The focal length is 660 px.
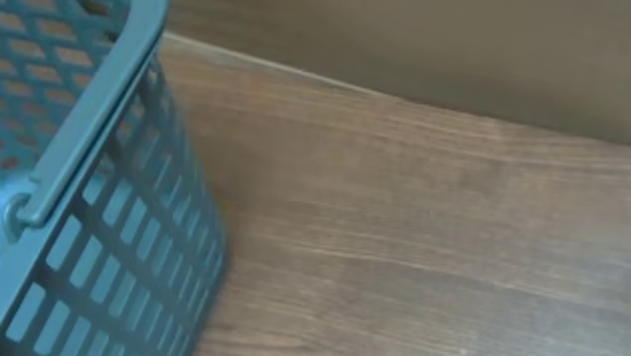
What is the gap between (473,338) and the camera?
50.5cm

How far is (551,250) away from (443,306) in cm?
10.7

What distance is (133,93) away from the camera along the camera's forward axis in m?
0.333

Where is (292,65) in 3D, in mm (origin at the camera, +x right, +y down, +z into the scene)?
(-20, -114, 698)

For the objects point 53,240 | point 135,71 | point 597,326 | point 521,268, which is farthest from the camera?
point 521,268

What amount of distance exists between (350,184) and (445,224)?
96mm

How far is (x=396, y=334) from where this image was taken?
52.0 cm

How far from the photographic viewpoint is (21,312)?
32.0cm

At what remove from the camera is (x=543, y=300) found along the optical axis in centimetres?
51.0

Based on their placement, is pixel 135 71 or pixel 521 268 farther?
pixel 521 268

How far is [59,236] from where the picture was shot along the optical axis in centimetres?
33.4

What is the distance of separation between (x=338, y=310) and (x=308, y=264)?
0.052m

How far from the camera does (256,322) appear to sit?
0.550 meters

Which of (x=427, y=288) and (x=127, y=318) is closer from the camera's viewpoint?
(x=127, y=318)

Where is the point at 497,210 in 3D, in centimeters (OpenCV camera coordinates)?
(16.1, 2.8, 56.3)

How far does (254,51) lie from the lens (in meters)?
0.709

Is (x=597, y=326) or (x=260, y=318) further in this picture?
(x=260, y=318)

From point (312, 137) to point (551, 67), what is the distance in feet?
0.760

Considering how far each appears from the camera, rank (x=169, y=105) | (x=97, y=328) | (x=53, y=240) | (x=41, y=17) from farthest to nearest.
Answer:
1. (x=41, y=17)
2. (x=169, y=105)
3. (x=97, y=328)
4. (x=53, y=240)

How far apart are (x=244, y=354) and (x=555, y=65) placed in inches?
13.99

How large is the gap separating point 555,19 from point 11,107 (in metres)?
0.429

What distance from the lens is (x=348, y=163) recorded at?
619 millimetres

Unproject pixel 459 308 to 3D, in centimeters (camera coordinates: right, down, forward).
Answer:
(11.8, 10.7, 52.2)
